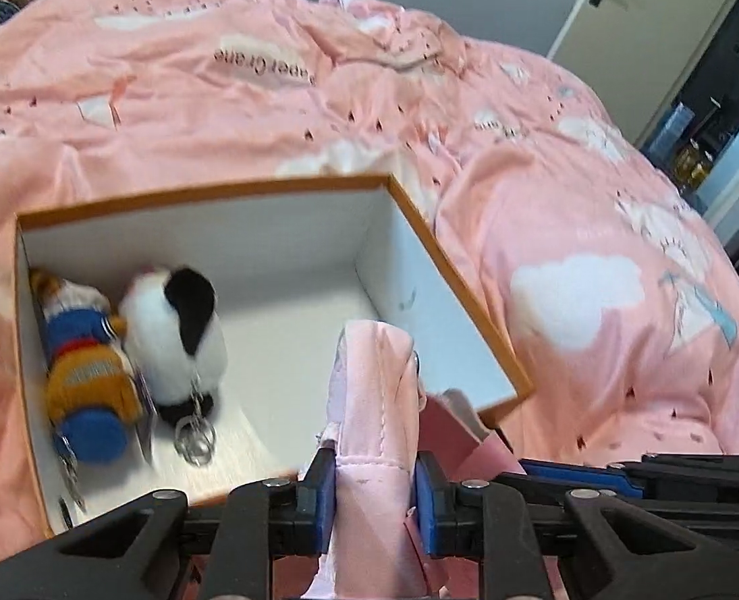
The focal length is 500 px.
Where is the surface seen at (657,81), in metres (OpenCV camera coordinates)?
(1.495, -1.186, 2.157)

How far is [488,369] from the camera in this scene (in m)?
0.353

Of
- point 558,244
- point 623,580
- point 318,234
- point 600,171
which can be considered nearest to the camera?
point 623,580

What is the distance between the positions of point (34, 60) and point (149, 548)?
810mm

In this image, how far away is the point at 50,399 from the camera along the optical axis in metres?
0.274

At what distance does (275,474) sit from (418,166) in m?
0.460

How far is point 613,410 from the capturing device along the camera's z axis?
1.414ft

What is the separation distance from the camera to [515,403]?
0.320 metres

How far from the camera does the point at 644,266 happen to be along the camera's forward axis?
47.5 centimetres

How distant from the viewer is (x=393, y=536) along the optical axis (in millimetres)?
121

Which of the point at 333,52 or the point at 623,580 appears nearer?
the point at 623,580

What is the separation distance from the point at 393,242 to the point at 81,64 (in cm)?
54.9

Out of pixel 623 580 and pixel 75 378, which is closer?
pixel 623 580

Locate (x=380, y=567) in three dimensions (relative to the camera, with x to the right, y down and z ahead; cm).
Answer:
(0.3, 7.0, 11.9)

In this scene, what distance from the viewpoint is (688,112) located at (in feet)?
12.929

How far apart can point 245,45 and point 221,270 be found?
0.476m

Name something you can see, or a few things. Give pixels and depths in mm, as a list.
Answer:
- panda plush [184,334]: 305 mm
- pink bag [376,391]: 143 mm
- blue-and-orange plush [86,378]: 280 mm

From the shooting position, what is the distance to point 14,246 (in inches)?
10.02
